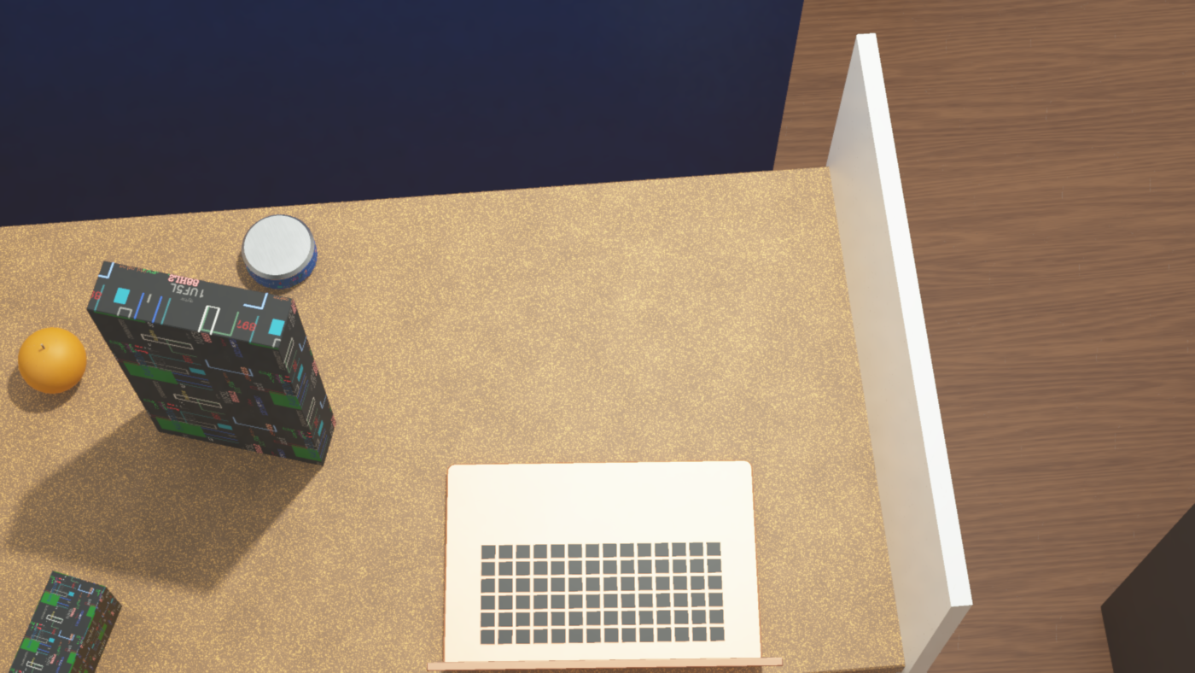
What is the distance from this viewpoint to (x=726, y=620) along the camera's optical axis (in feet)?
6.615

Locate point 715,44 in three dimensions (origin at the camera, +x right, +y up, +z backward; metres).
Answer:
(0.162, 0.399, -2.555)

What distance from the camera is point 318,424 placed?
203.3 cm

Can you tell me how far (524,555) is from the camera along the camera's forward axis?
6.706ft

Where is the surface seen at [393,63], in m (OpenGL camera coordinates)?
(-0.276, 0.370, -2.530)

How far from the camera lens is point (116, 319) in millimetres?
1819

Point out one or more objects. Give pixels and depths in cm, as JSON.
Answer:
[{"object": "box", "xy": [215, 361], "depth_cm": 186.6}, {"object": "laptop", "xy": [601, 566], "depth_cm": 204.0}]

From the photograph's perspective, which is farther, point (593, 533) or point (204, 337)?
point (593, 533)

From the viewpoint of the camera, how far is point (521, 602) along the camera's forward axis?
2023mm

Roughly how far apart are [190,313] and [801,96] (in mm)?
1649

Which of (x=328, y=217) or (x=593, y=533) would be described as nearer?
(x=593, y=533)

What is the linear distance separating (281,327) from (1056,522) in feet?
5.052

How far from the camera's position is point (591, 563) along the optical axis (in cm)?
204.1

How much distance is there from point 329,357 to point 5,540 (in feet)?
1.341

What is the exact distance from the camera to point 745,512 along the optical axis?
6.778 feet

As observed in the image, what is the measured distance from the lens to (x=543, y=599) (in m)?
2.024

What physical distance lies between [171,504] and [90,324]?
247 millimetres

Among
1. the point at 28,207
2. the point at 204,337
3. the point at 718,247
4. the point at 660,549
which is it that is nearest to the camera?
the point at 204,337
